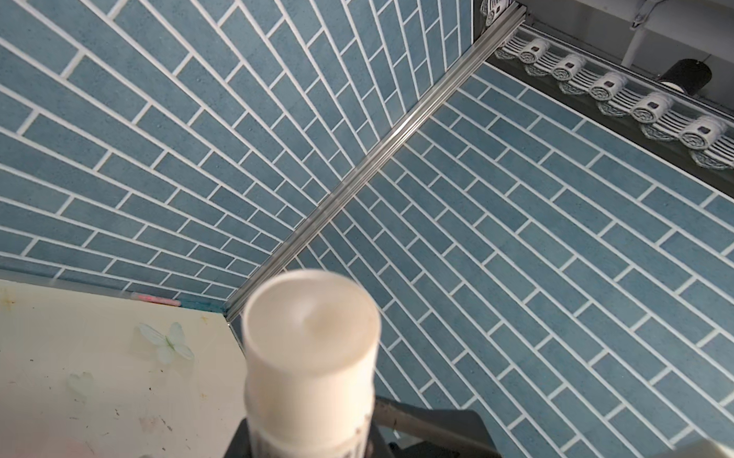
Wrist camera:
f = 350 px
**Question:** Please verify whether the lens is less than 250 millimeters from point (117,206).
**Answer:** No.

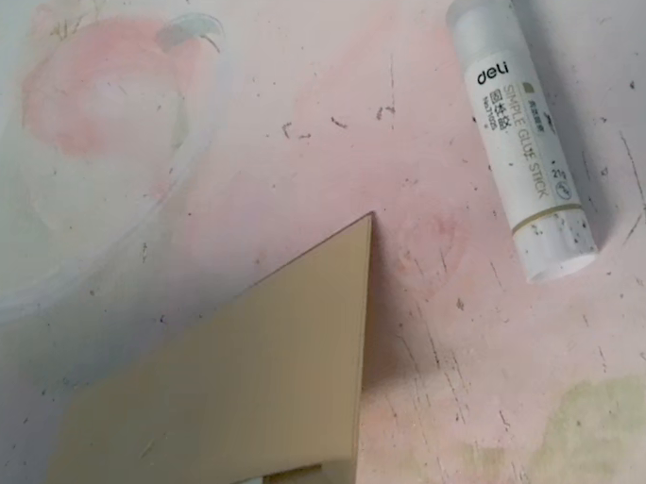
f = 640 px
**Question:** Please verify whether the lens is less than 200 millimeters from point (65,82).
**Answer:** No.

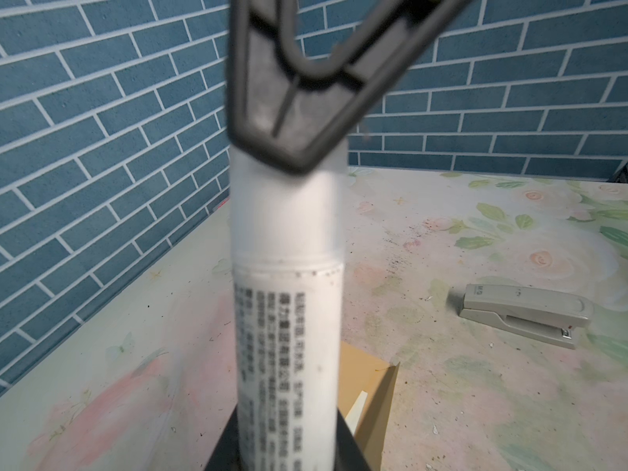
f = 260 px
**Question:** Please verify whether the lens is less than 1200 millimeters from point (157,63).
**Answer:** Yes.

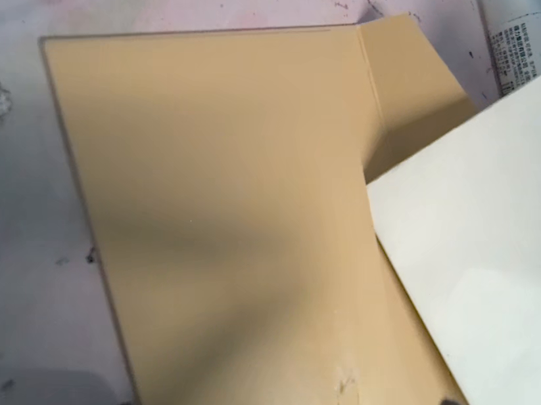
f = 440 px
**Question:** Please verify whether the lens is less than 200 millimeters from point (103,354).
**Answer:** Yes.

